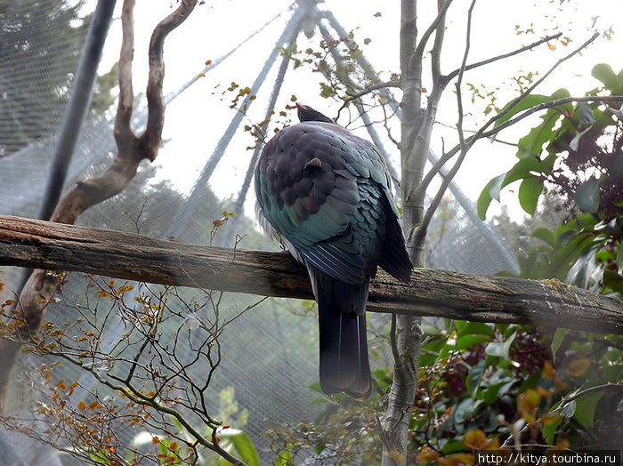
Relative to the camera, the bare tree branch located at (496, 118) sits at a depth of 1.16 m.
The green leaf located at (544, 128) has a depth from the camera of 1.45 m.
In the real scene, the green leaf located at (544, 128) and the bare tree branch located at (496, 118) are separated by 0.31 m, point to point.
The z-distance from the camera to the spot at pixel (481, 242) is 1.73 m.
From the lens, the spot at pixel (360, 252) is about 1.16 m away.
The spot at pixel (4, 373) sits 1.44 m from the camera.
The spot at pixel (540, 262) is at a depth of 1.55 m.
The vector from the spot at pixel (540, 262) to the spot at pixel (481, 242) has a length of 0.19 m.
